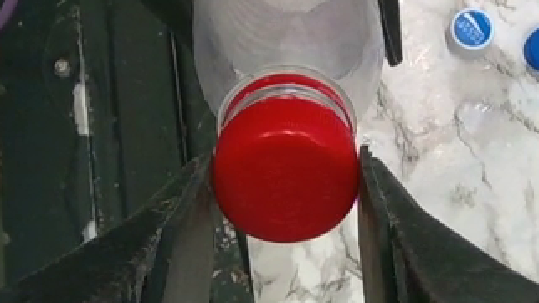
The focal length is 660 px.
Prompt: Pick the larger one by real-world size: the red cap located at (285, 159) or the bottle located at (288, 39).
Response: bottle

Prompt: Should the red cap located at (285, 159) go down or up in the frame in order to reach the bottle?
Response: up

